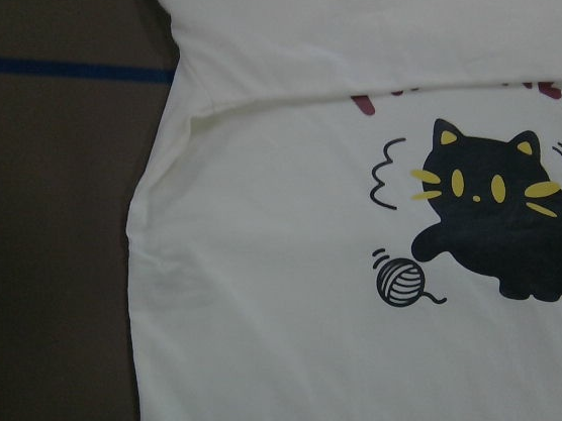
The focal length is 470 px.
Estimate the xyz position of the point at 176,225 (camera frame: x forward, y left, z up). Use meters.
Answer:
(0.269, 0.060, -0.009)

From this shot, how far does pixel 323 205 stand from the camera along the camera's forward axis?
0.952ft

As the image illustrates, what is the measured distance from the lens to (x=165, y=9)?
296 millimetres

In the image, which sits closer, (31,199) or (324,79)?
(31,199)

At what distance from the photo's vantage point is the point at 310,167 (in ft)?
0.964

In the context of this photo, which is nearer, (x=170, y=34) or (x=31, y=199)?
(x=31, y=199)

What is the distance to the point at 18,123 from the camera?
0.263 metres

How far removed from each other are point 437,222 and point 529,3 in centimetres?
19.3

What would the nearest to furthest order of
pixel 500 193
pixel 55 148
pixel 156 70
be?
pixel 55 148, pixel 156 70, pixel 500 193

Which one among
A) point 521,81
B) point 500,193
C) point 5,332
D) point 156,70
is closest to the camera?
point 5,332

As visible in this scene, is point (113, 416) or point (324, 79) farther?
point (324, 79)

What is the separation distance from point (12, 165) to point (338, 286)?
0.197 m

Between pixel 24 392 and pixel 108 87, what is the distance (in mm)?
174

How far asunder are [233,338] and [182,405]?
4.4 centimetres

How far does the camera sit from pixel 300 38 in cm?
30.9

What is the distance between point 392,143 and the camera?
31.0 centimetres

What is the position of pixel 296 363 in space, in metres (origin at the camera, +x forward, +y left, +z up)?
(0.268, -0.009, -0.088)

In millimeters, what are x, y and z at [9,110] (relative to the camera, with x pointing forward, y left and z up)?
(264, 152, 56)

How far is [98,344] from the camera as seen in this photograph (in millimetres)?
249

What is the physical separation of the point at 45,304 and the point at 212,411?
0.106 m

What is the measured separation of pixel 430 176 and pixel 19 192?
247mm

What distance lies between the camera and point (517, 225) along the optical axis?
1.040 ft

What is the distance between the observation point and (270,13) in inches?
12.15
